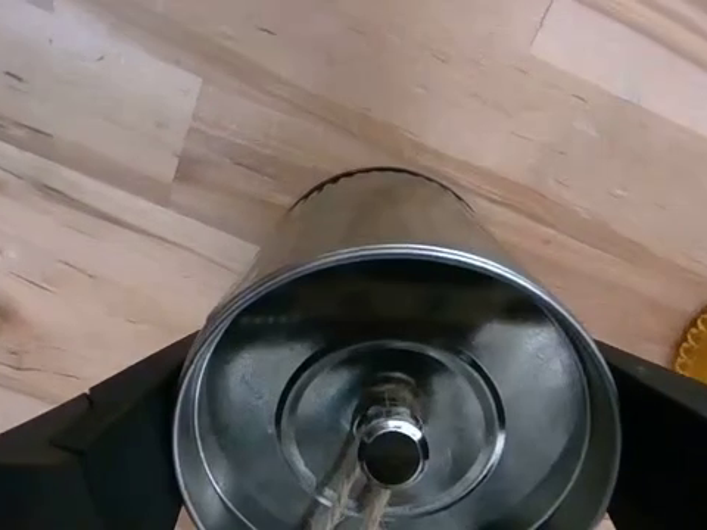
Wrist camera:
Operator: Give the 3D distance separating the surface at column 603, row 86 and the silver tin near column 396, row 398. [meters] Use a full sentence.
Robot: Going straight from the surface at column 603, row 86 to the silver tin near column 396, row 398 covers 0.117 m.
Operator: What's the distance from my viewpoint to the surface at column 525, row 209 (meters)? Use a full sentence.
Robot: The surface at column 525, row 209 has a depth from the camera of 0.150 m.
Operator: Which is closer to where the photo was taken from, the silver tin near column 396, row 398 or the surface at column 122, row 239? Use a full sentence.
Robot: Between the silver tin near column 396, row 398 and the surface at column 122, row 239, the one that comes first in depth is the silver tin near column 396, row 398.
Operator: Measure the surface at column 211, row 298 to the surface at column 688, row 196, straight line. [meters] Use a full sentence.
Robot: The segment joining the surface at column 211, row 298 and the surface at column 688, row 196 has a length of 0.156 m.
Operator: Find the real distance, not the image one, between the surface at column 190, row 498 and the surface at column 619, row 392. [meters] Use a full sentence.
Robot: As the crow flies, the surface at column 190, row 498 to the surface at column 619, row 392 is 0.073 m.
